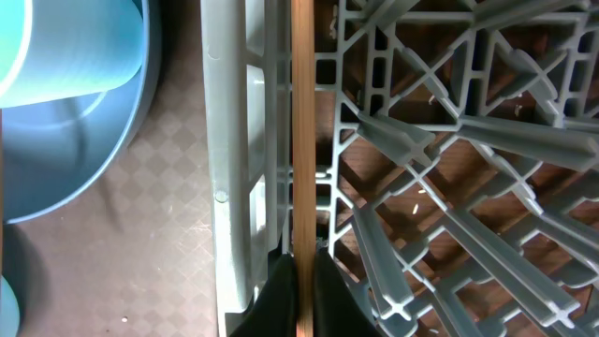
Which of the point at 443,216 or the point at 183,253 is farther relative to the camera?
the point at 183,253

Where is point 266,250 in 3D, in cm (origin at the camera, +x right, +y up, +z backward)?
(-1.3, -3.4, -12.5)

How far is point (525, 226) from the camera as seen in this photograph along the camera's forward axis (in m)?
0.176

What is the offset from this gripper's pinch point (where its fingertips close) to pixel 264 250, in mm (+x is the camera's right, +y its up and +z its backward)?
(-13, 1, -28)

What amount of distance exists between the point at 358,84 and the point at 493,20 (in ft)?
0.218

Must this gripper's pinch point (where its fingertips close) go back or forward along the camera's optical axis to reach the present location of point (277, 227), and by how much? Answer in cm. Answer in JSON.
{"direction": "forward", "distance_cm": 4.5}

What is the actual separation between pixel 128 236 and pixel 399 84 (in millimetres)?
195

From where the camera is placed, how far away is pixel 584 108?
0.157m

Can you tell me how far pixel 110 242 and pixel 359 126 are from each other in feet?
0.594

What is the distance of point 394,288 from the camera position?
0.337 ft

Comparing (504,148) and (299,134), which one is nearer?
(299,134)

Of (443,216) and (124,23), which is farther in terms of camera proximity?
(443,216)

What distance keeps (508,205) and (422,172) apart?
0.236 feet

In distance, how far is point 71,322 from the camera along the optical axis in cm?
22.3

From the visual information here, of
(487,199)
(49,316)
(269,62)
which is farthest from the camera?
(49,316)

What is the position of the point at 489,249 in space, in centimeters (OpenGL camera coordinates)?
(8.4, -3.6, -13.1)

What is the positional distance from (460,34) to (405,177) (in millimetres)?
79

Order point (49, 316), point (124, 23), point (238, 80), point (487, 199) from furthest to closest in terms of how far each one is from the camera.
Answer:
1. point (49, 316)
2. point (487, 199)
3. point (124, 23)
4. point (238, 80)

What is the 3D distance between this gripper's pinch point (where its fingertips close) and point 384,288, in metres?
0.032

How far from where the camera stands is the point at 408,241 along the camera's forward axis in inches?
7.59

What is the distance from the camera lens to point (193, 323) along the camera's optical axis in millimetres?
217

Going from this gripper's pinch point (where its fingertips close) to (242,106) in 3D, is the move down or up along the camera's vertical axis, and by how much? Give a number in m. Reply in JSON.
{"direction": "up", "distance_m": 0.052}

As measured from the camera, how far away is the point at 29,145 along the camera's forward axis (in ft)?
0.616

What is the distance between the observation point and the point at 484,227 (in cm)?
14.9

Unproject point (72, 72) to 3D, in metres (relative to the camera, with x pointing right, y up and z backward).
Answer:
(-0.082, 0.035, -0.110)

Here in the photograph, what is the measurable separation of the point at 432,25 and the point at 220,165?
0.138 metres

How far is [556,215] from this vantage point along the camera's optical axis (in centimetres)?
16.7
